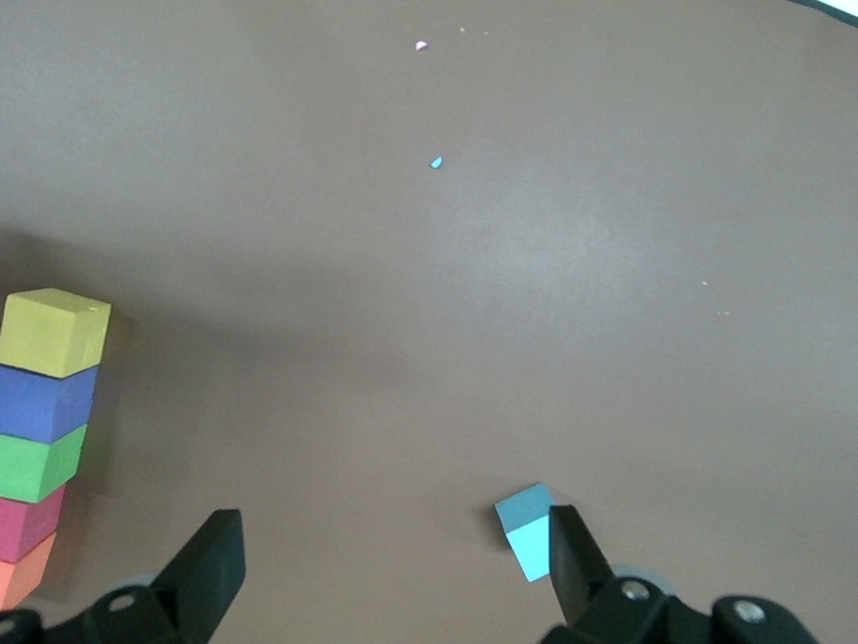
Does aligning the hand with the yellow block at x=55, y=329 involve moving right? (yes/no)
no
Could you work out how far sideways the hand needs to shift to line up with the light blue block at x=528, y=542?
Should be 4.2 inches right.
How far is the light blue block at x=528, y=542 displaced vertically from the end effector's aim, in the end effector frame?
7.5 inches down.
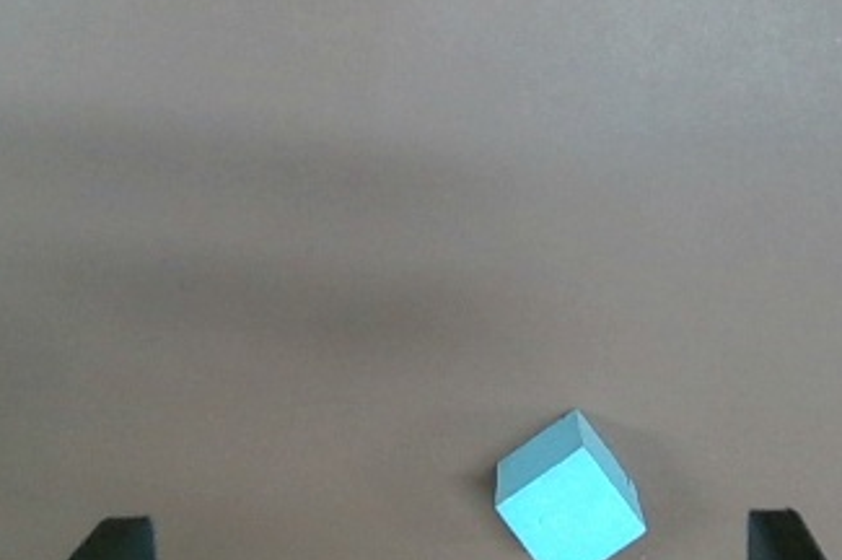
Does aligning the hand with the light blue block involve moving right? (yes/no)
yes
